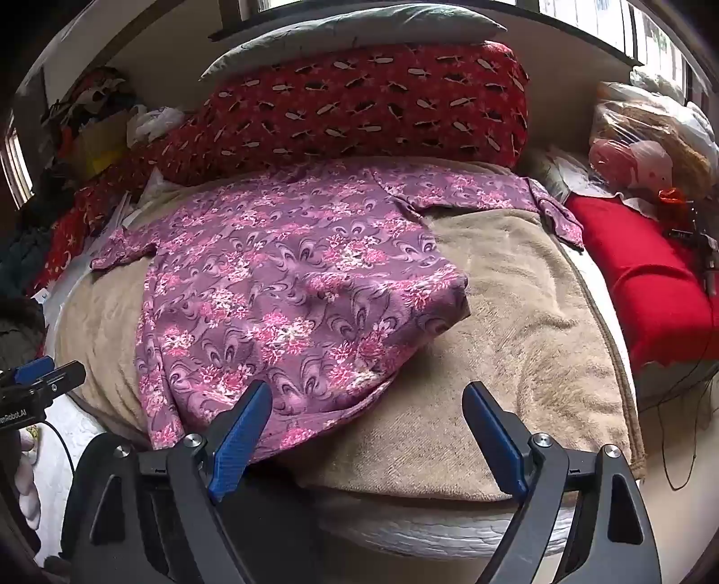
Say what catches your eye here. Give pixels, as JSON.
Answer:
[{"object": "red cushion", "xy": [652, 288]}]

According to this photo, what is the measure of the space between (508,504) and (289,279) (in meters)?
0.30

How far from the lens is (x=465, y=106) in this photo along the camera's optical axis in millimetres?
425

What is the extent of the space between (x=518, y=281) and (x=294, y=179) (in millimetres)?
400

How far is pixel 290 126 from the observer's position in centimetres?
50.5

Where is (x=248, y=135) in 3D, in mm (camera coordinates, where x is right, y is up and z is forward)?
(-276, 407, 522)

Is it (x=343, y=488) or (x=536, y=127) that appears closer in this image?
(x=343, y=488)

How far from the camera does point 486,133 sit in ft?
1.50

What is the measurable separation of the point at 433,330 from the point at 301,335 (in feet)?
0.40

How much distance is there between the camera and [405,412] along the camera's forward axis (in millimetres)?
199

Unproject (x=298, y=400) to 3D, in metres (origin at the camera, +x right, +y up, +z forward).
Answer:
(-0.054, -0.077, 0.213)

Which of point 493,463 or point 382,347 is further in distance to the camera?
point 382,347

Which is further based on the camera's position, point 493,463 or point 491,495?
point 491,495

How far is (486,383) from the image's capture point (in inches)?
7.99

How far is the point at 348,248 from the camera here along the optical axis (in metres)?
0.32

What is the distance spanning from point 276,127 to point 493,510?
0.73 metres

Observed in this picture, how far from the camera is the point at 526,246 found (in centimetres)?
29.5

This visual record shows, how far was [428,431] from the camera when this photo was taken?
0.19 m
